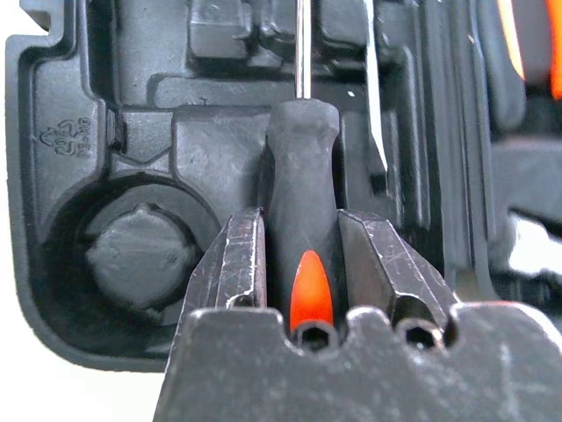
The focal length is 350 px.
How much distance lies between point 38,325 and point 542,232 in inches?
6.61

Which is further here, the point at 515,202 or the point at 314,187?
the point at 515,202

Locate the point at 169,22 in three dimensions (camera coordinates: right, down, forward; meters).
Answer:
(-0.041, -0.072, 0.132)

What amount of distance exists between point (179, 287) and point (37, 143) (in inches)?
2.46

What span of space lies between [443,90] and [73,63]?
0.12 metres

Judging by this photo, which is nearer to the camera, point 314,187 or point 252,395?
point 252,395

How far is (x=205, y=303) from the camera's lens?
0.06 meters

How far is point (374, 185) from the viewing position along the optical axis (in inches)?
4.88

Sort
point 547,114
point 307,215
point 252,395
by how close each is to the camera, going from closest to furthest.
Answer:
point 252,395 → point 307,215 → point 547,114

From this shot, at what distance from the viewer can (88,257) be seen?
0.355 feet

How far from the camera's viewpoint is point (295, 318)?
2.85 inches

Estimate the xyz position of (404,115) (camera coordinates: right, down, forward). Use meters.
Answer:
(0.046, -0.034, 0.124)

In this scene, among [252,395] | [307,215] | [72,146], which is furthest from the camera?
[72,146]

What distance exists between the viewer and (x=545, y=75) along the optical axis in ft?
0.44

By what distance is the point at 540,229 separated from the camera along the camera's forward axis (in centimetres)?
12.5

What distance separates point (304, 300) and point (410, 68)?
9.6 centimetres

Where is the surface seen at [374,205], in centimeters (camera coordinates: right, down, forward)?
(3.5, -0.2, 12.4)

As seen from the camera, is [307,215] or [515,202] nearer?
[307,215]

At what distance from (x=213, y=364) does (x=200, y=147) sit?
83mm

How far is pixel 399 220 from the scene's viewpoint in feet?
0.41

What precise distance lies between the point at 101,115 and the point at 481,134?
12.8 cm

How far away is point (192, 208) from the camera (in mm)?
115

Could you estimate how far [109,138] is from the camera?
0.11 meters
